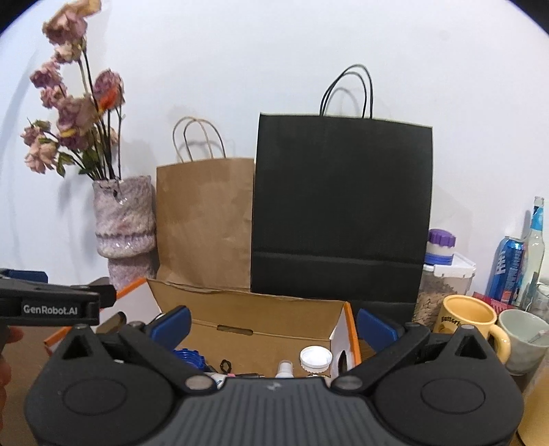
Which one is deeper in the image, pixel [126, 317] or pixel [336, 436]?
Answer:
pixel [126, 317]
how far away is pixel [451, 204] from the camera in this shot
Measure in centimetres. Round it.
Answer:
41
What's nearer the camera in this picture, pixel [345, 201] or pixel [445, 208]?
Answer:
pixel [345, 201]
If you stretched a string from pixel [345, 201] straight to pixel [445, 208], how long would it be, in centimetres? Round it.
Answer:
25
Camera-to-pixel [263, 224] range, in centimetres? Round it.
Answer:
36
